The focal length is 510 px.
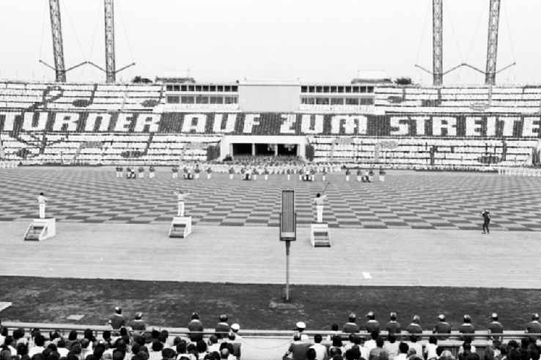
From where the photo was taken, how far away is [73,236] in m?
22.7

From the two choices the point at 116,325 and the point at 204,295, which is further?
the point at 204,295

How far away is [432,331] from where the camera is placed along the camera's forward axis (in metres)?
11.3

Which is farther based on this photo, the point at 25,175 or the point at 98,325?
the point at 25,175

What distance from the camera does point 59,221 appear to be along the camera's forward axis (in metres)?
26.4

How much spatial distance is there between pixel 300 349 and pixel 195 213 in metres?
21.0

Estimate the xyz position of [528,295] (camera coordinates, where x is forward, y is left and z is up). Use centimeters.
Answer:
(1454, -737, -329)

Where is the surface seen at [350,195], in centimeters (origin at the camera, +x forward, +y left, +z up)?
(3934, -613, -119)

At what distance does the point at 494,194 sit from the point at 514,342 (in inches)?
1331

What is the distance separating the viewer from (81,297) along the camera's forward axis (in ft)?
46.5

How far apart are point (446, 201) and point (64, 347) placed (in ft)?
101

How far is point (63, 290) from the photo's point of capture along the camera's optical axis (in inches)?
582

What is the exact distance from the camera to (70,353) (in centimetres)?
790

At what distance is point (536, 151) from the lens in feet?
258

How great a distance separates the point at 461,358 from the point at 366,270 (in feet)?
28.1

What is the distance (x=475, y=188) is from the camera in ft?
148

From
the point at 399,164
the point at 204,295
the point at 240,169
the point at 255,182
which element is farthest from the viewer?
the point at 399,164

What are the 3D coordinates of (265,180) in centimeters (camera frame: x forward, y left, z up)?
(5320, 49, 0)

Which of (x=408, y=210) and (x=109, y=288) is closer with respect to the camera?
(x=109, y=288)

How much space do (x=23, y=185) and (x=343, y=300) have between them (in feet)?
124

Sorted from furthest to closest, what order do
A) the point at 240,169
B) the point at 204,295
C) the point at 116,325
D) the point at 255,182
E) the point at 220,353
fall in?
the point at 240,169 > the point at 255,182 > the point at 204,295 > the point at 116,325 > the point at 220,353

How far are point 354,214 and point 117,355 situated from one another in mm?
22616

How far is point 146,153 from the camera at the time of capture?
263ft
